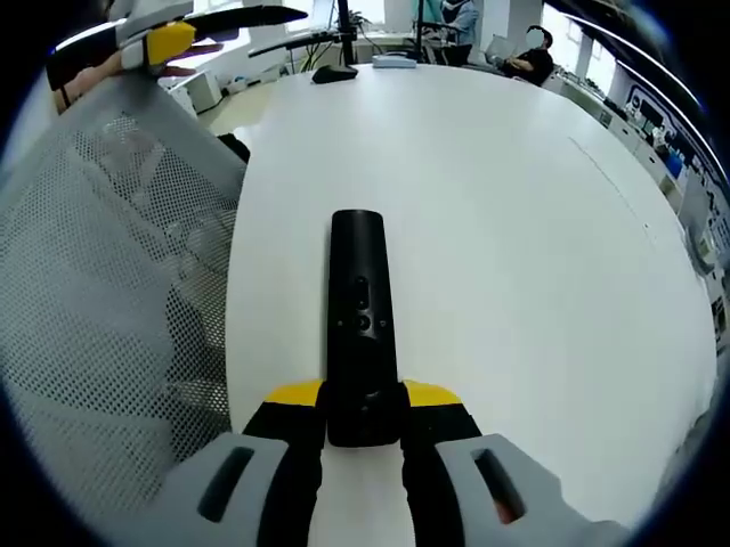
width of the narrow black remote control:
36 mm.
